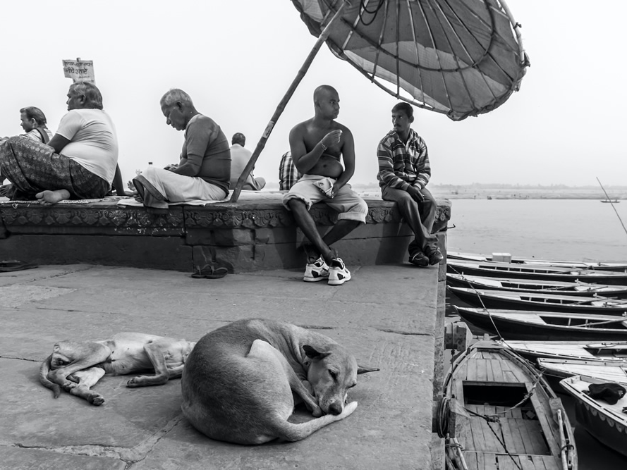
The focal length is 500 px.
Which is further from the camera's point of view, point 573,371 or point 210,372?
point 573,371

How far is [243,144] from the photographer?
916 centimetres

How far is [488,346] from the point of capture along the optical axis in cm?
859

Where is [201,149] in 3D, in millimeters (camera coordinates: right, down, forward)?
(-1123, -855, 5000)

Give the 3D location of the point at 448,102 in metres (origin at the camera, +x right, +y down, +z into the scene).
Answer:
(1.54, -1.52, 5.68)

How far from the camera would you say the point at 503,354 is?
8.38 meters

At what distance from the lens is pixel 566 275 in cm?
2106

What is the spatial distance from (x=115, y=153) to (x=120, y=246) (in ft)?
3.60

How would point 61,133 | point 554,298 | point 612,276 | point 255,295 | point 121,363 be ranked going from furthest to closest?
point 612,276 → point 554,298 → point 61,133 → point 255,295 → point 121,363

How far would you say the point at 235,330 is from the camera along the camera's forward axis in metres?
1.99

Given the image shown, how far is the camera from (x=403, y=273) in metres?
5.12

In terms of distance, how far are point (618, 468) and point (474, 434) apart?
8.74ft

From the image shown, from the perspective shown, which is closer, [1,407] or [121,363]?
[1,407]

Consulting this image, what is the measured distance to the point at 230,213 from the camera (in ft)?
16.0

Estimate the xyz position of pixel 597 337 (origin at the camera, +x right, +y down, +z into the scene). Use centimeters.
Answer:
(728, 263, 1268)

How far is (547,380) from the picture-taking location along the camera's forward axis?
925 centimetres

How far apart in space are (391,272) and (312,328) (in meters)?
2.19

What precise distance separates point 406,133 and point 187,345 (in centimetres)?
400

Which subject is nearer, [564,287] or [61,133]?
[61,133]

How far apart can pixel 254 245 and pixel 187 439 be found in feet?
11.0

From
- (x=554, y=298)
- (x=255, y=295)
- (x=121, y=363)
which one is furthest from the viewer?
(x=554, y=298)

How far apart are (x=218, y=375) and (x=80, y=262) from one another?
4.32 metres

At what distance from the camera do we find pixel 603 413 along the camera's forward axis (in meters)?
6.93
